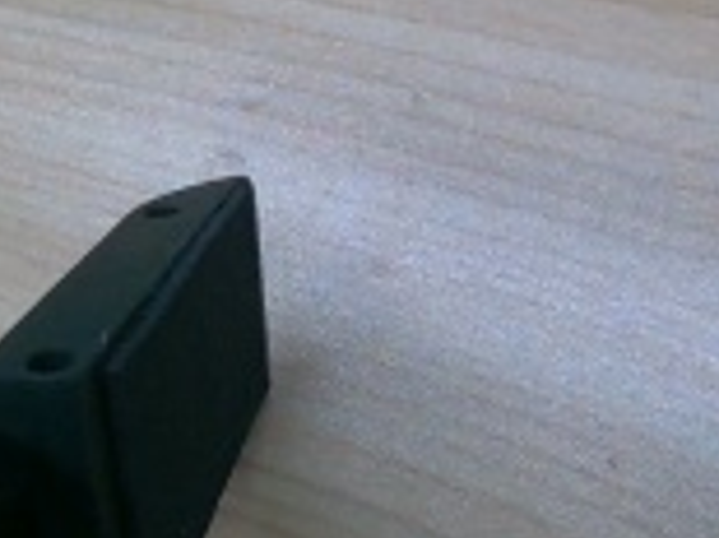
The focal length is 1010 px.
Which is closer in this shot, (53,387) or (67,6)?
(53,387)

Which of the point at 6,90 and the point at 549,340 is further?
the point at 6,90

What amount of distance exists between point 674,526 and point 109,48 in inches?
3.39

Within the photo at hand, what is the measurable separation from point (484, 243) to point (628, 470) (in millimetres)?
29

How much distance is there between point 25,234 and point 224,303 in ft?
0.139

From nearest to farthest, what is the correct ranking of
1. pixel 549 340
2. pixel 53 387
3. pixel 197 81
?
pixel 53 387, pixel 549 340, pixel 197 81

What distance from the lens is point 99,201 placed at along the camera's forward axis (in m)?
0.118

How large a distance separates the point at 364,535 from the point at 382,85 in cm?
5.2

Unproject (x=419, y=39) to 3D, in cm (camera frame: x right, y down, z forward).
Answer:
(0.8, -2.8, 12.3)

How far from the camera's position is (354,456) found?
101 mm

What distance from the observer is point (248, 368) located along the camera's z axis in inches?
3.78

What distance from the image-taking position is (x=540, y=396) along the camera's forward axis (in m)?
0.101

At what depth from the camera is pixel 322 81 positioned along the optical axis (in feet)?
0.400

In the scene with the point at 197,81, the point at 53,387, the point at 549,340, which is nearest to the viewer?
the point at 53,387

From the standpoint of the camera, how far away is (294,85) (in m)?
0.122

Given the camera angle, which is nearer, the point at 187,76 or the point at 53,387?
the point at 53,387

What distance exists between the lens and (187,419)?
3.05 inches

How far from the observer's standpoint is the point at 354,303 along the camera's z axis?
109 millimetres

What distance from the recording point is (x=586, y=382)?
0.101 metres

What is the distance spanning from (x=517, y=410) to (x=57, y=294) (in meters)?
0.047

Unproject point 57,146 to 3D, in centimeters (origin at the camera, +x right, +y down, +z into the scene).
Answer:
(-3.4, -1.4, 12.2)

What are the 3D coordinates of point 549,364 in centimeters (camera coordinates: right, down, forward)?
(2.0, 1.0, 10.3)

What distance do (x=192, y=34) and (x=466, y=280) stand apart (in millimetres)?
48
